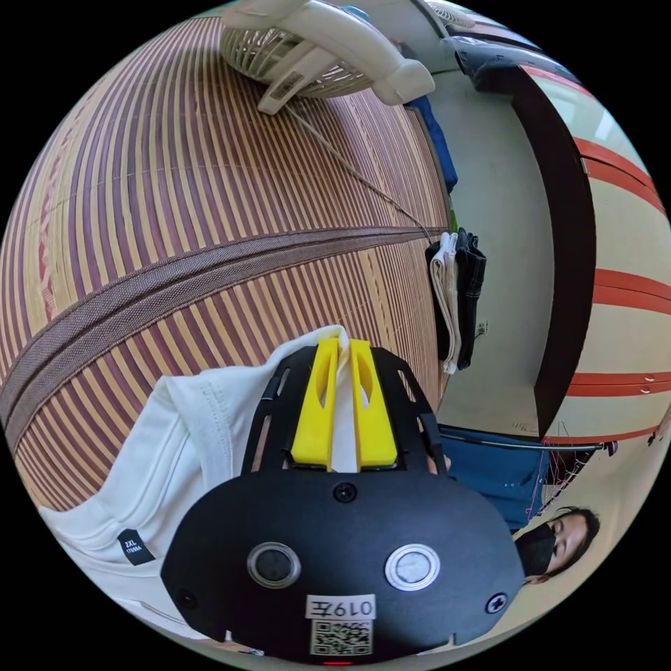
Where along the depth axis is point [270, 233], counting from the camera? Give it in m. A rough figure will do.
0.21 meters
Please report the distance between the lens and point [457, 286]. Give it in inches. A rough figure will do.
26 inches
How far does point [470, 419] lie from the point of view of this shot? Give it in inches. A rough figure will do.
85 inches
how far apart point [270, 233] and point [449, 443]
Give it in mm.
1827 millimeters
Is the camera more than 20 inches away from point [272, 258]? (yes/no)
no
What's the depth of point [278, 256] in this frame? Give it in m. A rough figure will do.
0.22 meters
